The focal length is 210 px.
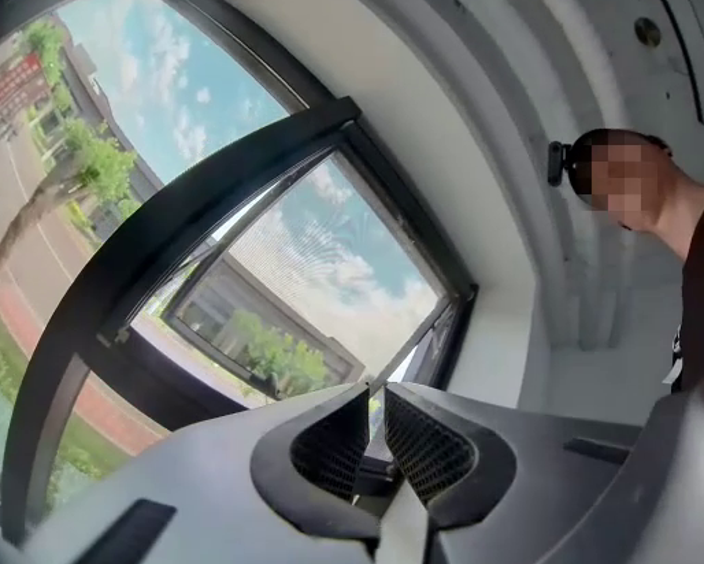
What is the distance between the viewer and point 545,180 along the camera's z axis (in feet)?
1.755

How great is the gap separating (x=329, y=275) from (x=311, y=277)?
5.8 centimetres

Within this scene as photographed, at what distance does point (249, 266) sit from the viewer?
0.593 metres

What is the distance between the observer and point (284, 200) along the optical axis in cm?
58.8

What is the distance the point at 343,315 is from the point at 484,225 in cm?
59.1

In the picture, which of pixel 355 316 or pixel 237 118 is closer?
pixel 237 118

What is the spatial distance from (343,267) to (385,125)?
19.08 inches

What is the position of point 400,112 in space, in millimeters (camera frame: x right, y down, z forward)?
(131, -500, 499)

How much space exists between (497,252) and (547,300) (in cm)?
65.0

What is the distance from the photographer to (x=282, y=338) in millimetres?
691

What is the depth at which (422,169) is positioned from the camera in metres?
0.606

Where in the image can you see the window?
(308,277)

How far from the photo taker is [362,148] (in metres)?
0.566

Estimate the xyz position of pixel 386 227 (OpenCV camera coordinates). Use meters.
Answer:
(0.121, -0.192, 0.711)

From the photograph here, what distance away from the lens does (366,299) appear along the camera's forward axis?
0.747 metres

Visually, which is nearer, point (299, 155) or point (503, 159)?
point (299, 155)

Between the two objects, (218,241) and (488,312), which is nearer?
(218,241)

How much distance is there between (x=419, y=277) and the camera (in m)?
0.820
